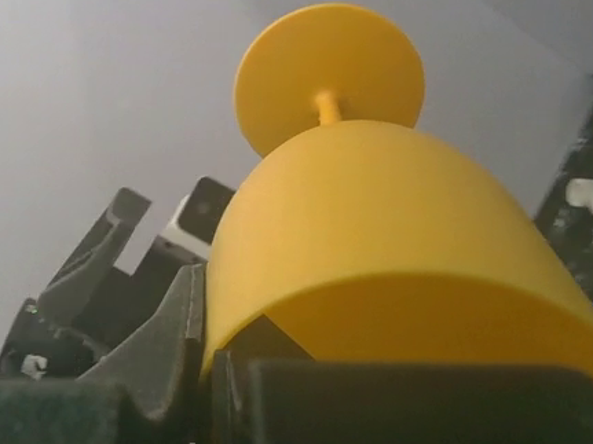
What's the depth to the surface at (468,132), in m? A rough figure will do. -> Close to 0.92 m.
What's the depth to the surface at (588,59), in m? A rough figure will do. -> Close to 0.92 m.
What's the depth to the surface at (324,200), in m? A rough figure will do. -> Close to 0.11 m.
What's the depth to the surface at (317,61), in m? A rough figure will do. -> Close to 0.24 m.
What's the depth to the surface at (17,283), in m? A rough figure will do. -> Close to 0.73 m.
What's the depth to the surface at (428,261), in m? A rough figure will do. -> Close to 0.10 m.
